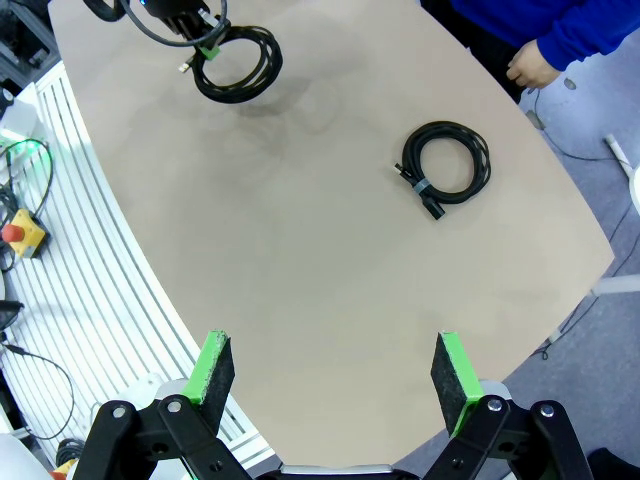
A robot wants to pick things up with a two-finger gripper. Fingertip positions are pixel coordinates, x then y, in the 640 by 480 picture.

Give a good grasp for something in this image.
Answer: [[407, 130], [431, 150]]

